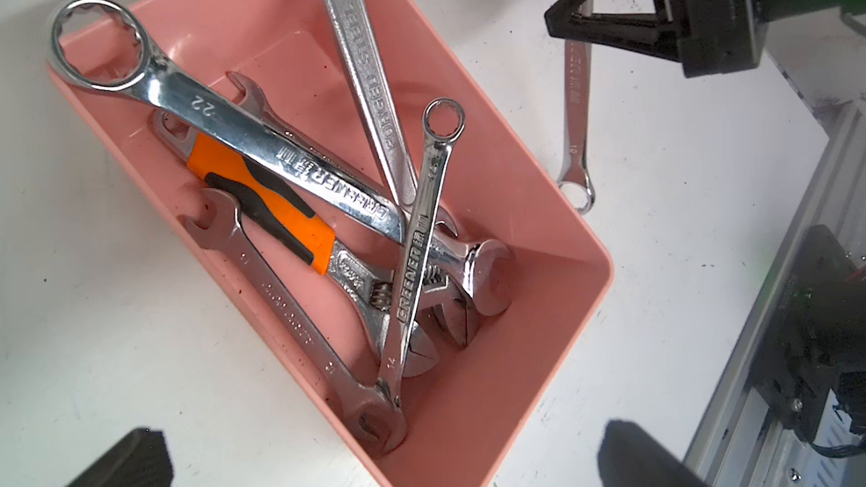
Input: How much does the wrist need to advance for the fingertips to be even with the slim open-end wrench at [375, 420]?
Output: 10.6 cm
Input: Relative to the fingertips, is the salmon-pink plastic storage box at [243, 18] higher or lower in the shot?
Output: Higher
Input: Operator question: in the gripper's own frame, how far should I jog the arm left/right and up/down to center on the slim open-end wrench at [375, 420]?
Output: 0.7 cm left; 13.0 cm down
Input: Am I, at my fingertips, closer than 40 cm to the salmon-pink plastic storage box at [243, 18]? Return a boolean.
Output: True
